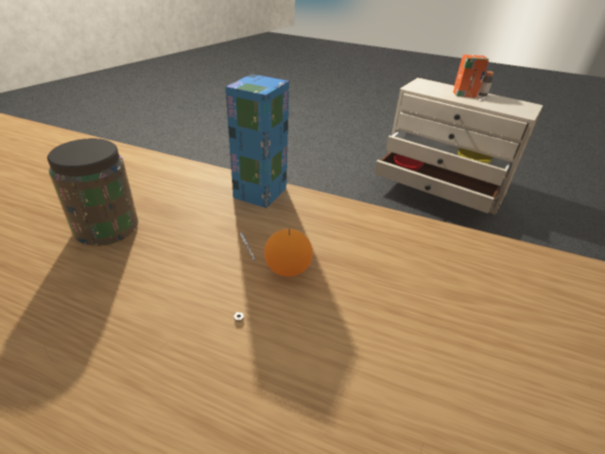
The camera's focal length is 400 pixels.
Checking the jar at (x=94, y=190) against the box at (x=258, y=138), the farther from the camera turns out to be the box.
Checking pixel (x=67, y=206) against pixel (x=536, y=198), the farther from the camera turns out to be pixel (x=536, y=198).
Checking pixel (x=13, y=132) against pixel (x=82, y=130), the farther from the camera turns out to be pixel (x=82, y=130).
